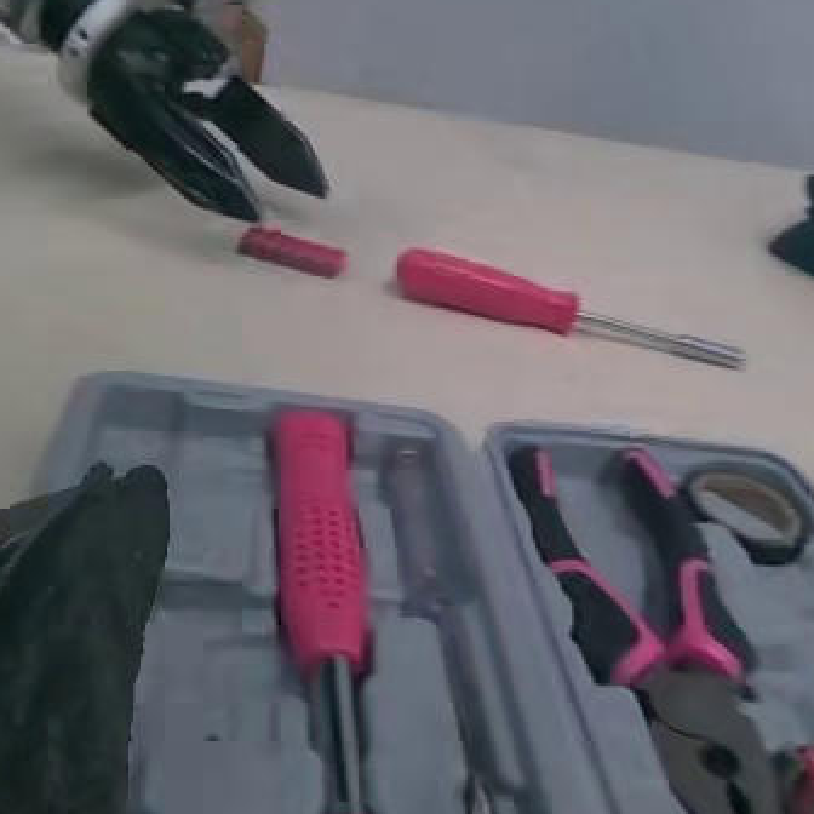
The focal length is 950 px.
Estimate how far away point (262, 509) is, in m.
0.273
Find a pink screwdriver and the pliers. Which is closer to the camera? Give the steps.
Pink screwdriver: at (432, 277), depth ≈ 43.6 cm
Pliers: at (686, 677), depth ≈ 23.7 cm
Depths: 23.7 < 43.6
Closer to the camera: pliers
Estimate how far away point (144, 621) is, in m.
0.093
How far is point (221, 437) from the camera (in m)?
0.298
